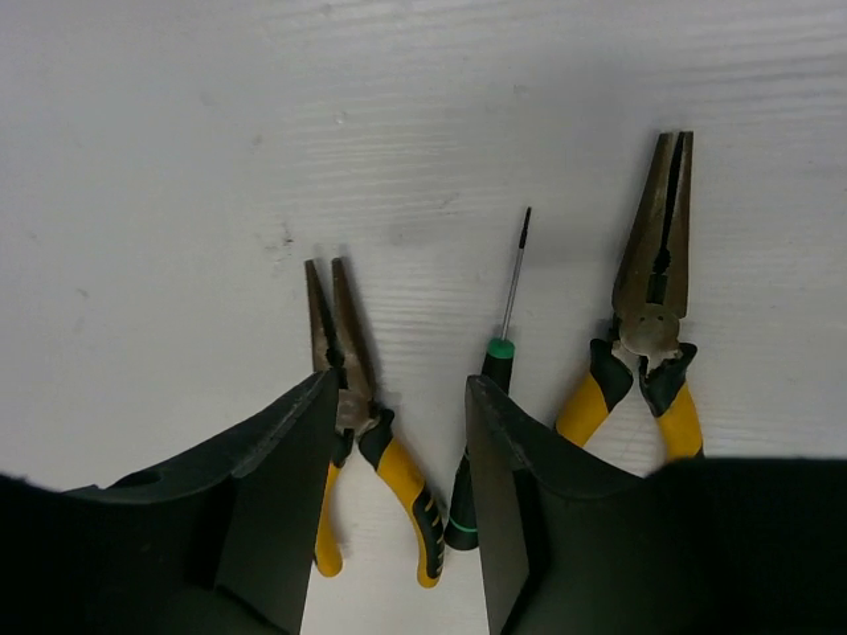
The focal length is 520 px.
[request] What is the lateral distance, with direction, from the gripper tips to the yellow-handled pliers @ (363, 420) (inches)? Use a full sentence.
[reply] For the fingers to line up with the yellow-handled pliers @ (363, 420), the hand should shift 0.6 inches left.
[request] How far do I need to slide sideways to line up with the screwdriver (inches)? Use a full sentence.
[reply] The horizontal offset in the image from the tool tip to the screwdriver is 0.9 inches right.
[request] How far should the end effector advance along its axis to be level with the yellow-handled pliers @ (363, 420) (inches)? Use a full sentence.
[reply] Along where the gripper points, the separation between its tips and the yellow-handled pliers @ (363, 420) is 0.7 inches.
